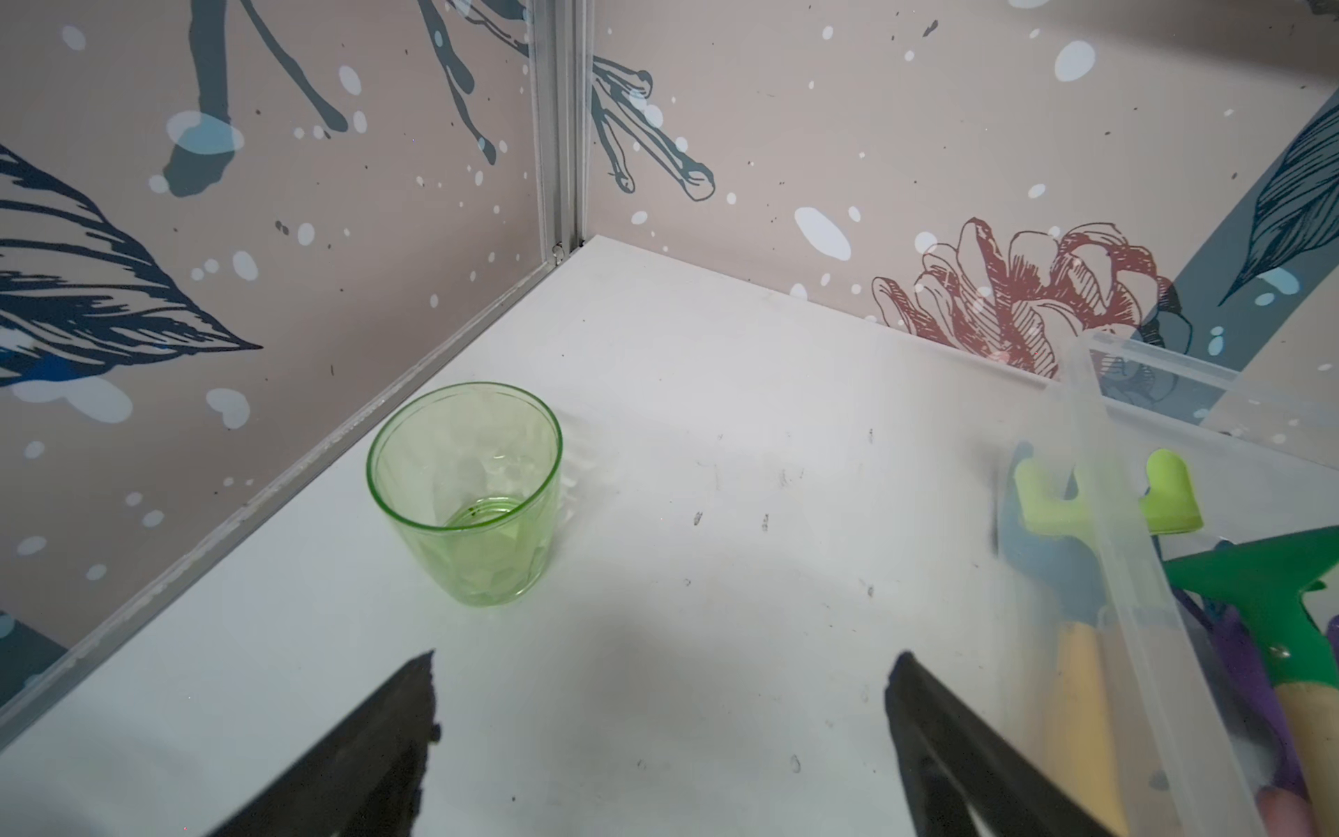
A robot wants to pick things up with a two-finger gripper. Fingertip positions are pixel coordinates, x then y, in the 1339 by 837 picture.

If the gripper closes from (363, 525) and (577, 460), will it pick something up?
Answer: Yes

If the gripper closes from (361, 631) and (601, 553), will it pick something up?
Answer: No

